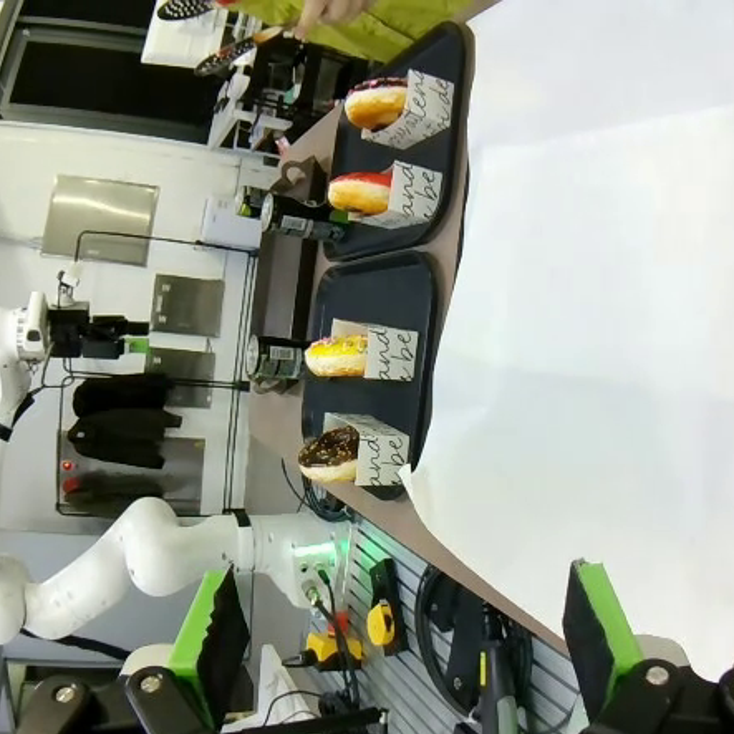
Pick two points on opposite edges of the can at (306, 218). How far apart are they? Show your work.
Physical size ≈ 11.4 cm
Edge pixels: (263, 211), (346, 226)
Size in the image = sqrt((346 - 263)^2 + (226 - 211)^2) = 84 px
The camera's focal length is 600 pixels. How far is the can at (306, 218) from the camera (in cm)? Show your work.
Depth = focal length * physical size / size in the image = 600 * 11.4 / 84 = 81.4 cm
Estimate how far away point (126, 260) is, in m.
3.45
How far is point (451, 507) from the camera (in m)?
0.46
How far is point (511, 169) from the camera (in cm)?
44.1
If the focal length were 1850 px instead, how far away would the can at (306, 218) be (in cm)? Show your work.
Depth = focal length * physical size / size in the image = 1850 * 11.4 / 84 = 251.1 cm
